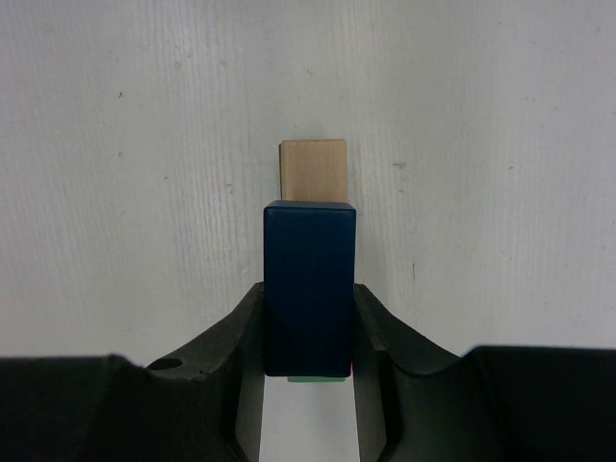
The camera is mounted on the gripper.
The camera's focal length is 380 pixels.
- distance camera the spot at <13, 181>
- 20.9 cm
- What distance is the blue block at pixel <308, 289> from the camera at?
- 12.6 cm
- How far away does the spot at <444, 177> sit from the point where this was shot?
- 21.3 cm
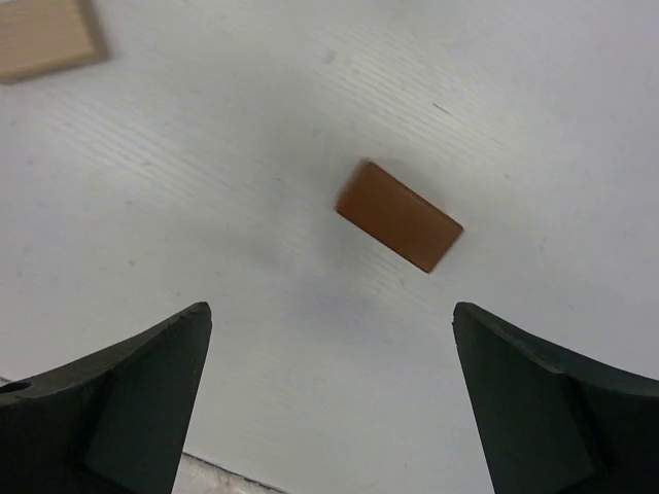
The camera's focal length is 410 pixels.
- distance camera the tan bar at pixel <42, 35>
- 18.6 cm
- What distance is the brown block at pixel <400, 216> from the camera at?
- 19.2 cm
- How far away does the spot at <365, 49> sit from the point where this was shot?
- 19.6 cm
